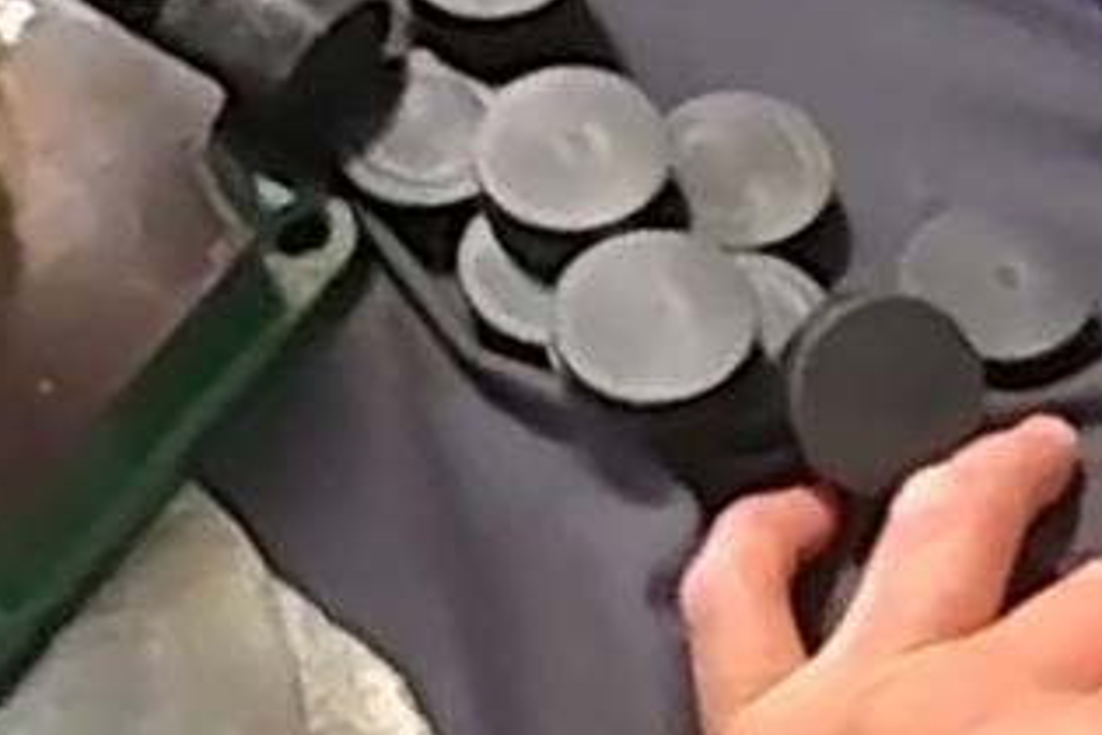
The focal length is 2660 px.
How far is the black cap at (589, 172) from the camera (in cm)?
45.5
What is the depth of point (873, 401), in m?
0.431
